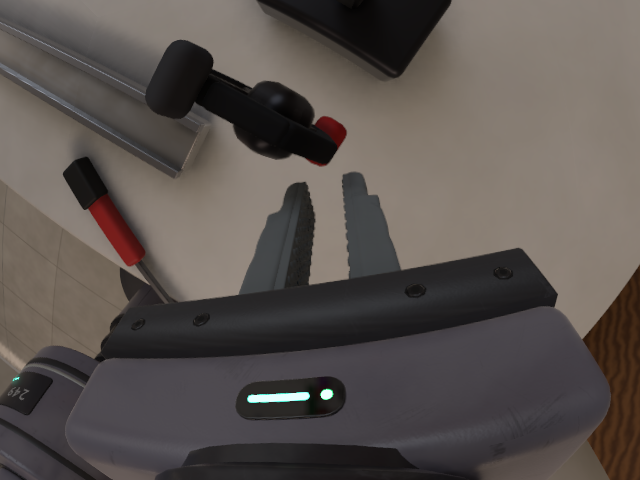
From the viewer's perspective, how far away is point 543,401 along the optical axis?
1.47 inches

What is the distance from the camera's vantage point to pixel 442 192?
305 millimetres

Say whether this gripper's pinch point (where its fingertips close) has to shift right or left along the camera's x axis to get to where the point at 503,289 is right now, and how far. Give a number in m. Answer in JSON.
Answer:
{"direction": "right", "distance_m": 0.034}

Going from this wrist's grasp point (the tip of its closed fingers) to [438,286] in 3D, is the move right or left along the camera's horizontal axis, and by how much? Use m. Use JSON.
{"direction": "right", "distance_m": 0.021}

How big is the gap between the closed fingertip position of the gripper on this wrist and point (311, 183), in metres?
0.122

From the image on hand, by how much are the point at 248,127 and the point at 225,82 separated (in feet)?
0.142

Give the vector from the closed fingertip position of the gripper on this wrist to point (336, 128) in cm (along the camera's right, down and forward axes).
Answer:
(0.5, -4.0, -0.1)

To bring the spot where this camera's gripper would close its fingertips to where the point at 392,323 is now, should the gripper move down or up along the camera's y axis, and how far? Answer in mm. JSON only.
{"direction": "down", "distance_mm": 40}

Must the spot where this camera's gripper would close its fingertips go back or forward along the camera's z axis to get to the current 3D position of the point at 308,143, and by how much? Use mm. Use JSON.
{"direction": "back", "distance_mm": 52}

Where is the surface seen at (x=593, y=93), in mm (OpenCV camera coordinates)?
(309, -166, 255)

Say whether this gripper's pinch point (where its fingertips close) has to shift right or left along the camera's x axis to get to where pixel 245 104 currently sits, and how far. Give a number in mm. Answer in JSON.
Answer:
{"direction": "left", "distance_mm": 33}

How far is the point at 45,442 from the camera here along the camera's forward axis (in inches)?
11.73

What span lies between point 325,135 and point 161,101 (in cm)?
8.2

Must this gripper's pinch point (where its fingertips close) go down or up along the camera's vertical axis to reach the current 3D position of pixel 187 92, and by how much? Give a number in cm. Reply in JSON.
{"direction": "up", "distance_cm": 3.0}

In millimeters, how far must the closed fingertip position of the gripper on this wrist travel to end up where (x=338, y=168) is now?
120

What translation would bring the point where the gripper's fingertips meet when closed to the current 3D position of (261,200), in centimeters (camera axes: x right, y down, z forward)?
(-6.0, -1.3, 12.4)

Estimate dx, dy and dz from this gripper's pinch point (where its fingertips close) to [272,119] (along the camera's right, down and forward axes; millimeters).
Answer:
(-23, -21, -67)

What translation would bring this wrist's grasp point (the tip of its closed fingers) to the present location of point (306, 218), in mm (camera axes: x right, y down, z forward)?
(-11, 14, -24)

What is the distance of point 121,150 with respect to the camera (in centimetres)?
28.5

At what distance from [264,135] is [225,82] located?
47 millimetres
